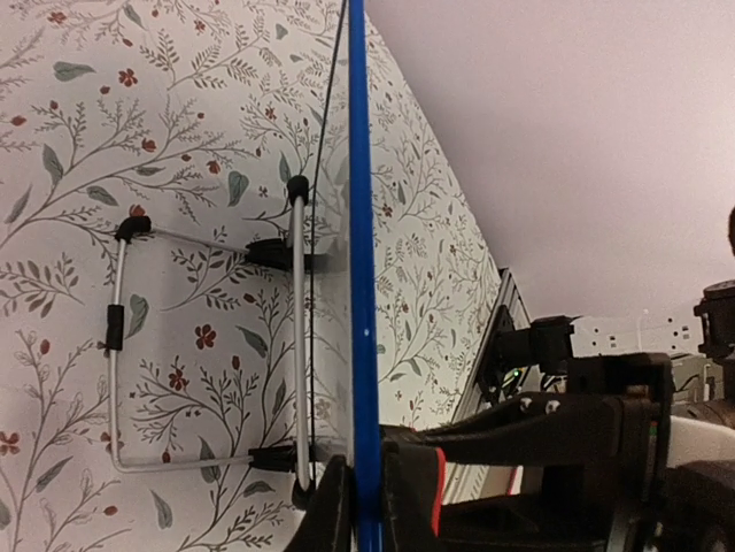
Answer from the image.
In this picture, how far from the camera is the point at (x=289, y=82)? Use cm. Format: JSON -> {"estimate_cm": 37.7}
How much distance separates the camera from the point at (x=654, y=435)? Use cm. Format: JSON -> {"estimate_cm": 10.4}
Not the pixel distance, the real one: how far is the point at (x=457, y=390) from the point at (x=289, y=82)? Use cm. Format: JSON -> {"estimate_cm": 42.2}
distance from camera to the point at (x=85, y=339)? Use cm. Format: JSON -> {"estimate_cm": 18.1}
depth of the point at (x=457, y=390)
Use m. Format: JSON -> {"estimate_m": 0.487}
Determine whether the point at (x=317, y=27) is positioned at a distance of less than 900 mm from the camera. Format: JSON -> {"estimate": true}
